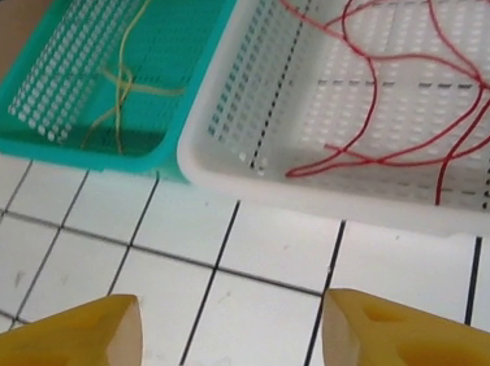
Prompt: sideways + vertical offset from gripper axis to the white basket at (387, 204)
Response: 9.6 cm right, then 9.9 cm down.

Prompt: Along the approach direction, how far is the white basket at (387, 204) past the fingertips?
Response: ~18.0 cm.

